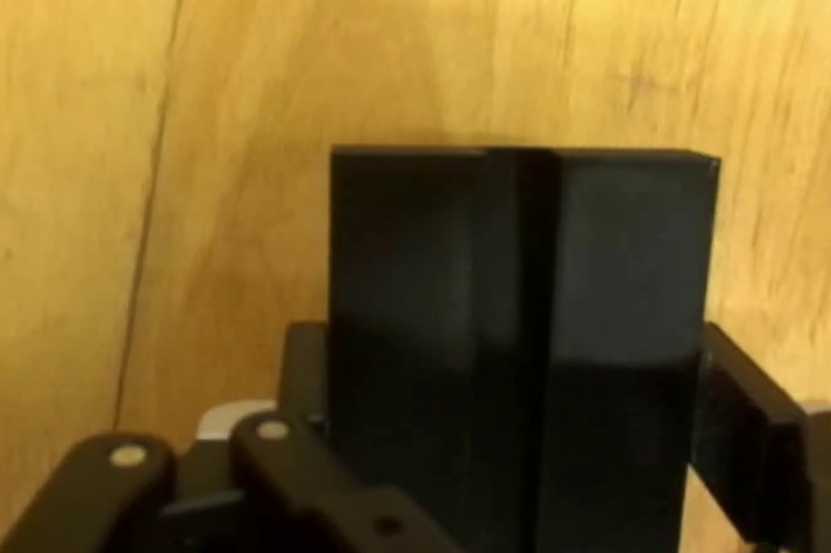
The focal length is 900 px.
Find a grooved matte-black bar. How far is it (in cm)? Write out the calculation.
Position in the image: (635, 208)
Edge pixels: (549, 351), (698, 361)
Size in the image = √((698 - 549)² + (361 - 351)²) = 149 px
Physical size ≈ 2.6 cm
Distance from the camera = focal length · physical size / size in the image = 900 · 2.6 / 149 = 15.7 cm
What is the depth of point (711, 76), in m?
0.219
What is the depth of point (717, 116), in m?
0.219
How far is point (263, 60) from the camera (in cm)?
21.2
